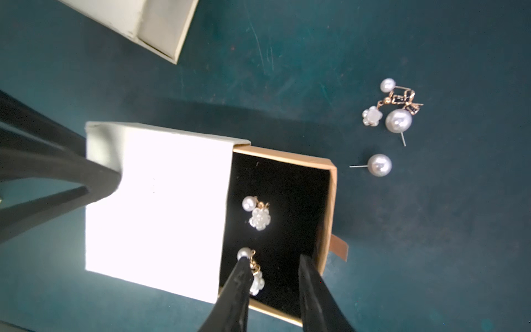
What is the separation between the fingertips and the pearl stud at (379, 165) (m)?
0.089
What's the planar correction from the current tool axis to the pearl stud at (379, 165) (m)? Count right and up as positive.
0.070, 0.034
